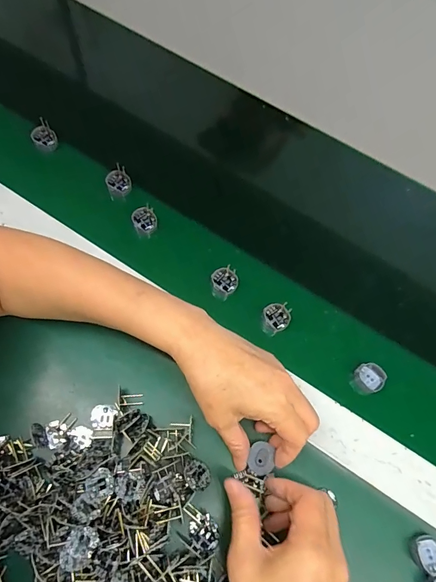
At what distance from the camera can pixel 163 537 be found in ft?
0.934

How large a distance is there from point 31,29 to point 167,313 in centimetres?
98.0

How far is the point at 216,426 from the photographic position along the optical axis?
0.302 m

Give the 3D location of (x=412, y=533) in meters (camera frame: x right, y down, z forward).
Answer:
(0.171, 0.219, 0.315)

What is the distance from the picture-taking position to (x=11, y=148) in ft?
1.605

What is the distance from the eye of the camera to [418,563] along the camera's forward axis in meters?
0.300

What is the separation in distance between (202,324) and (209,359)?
32 mm

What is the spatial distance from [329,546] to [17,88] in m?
1.350

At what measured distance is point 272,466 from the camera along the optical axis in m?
0.320

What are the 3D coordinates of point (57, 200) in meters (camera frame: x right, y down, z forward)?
(-0.198, -0.101, 0.479)

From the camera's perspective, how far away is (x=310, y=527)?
24.5cm

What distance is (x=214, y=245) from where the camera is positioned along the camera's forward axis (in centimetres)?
43.6

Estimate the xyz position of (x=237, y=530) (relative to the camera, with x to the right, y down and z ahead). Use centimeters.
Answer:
(1.4, 17.8, 25.7)

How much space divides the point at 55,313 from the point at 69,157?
22.9 cm

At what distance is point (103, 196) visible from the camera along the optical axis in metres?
0.468

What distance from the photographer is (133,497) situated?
29.2 cm
